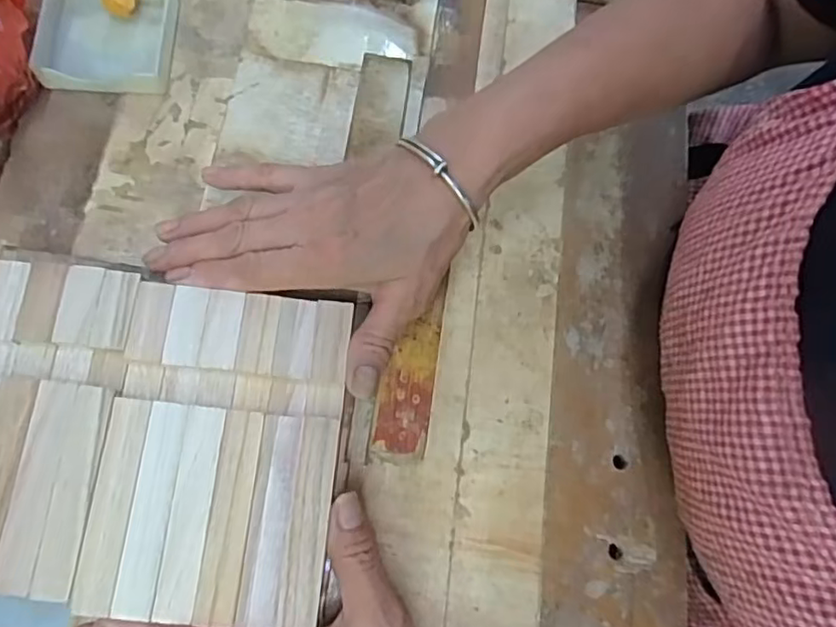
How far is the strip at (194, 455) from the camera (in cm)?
28.5
